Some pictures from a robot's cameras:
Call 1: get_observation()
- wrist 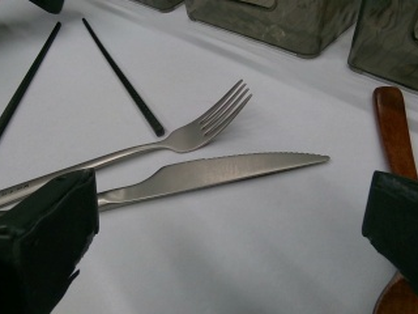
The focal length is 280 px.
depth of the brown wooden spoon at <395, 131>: 16.1 cm.
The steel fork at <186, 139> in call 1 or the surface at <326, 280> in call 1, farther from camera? The steel fork at <186, 139> in call 1.
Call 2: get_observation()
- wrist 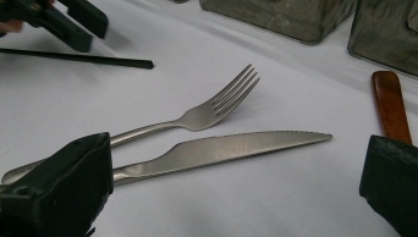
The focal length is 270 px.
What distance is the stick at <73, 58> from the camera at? 28.5 cm.
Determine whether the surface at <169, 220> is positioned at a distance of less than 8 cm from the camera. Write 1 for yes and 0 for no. 0
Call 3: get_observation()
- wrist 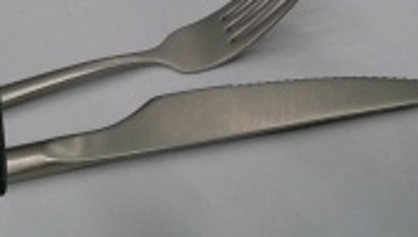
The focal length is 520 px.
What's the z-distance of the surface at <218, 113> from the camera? 16.6 cm.
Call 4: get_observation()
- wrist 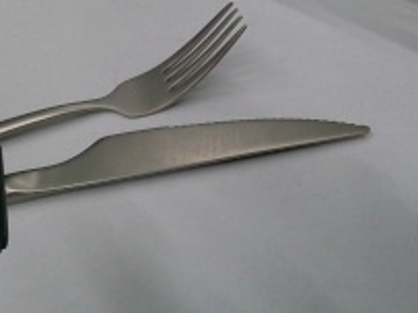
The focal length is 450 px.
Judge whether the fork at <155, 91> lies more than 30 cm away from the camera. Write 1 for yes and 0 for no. 0
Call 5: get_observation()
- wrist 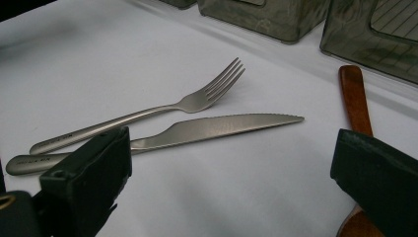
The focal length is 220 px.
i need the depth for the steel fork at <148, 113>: 18.5 cm.
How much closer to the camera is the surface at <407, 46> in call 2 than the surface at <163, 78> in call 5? 4.3 cm.
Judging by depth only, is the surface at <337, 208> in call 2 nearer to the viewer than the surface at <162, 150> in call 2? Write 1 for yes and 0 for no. 1
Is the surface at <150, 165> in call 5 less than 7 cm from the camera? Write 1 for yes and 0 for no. 0
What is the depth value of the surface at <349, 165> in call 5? 7.4 cm.
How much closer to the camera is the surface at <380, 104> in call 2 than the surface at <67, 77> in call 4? 3.2 cm.
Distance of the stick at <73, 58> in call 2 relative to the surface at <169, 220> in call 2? 22.1 cm.
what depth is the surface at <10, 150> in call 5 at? 19.2 cm.
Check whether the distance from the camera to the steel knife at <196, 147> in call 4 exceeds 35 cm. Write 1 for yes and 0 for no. 0
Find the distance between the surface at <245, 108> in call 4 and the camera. 17.5 cm.
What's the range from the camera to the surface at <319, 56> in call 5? 19.6 cm.
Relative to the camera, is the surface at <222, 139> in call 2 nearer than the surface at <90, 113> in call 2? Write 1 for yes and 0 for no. 1
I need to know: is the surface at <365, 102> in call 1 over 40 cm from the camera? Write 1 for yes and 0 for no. 0
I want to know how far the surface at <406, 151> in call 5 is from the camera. 12.8 cm.
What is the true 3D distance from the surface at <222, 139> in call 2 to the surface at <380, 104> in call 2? 10.1 cm.
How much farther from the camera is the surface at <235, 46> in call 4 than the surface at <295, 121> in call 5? 4.2 cm.
